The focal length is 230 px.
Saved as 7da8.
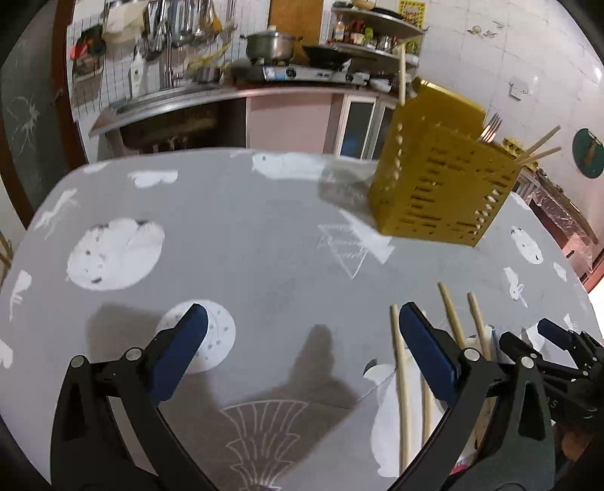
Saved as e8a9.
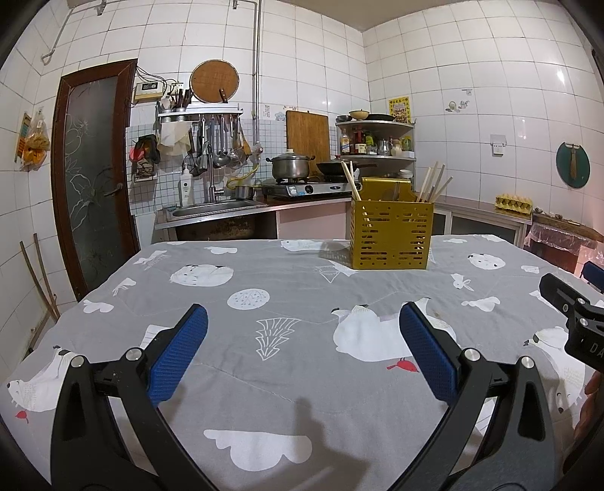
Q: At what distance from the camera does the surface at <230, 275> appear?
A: 394 mm
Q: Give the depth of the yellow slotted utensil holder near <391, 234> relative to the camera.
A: 396 mm
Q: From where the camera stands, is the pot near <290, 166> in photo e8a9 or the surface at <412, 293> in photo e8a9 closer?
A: The surface at <412, 293> in photo e8a9
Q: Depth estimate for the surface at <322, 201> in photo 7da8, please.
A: 257 mm
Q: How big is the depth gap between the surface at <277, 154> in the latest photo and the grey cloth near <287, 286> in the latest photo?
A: 1372 mm
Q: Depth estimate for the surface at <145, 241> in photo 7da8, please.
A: 185 mm
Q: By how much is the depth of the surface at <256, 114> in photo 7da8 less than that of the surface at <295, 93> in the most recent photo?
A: 797 mm
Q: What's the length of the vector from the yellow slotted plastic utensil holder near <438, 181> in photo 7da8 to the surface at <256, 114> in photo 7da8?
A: 899 mm
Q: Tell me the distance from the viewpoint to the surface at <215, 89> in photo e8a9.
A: 1305 mm
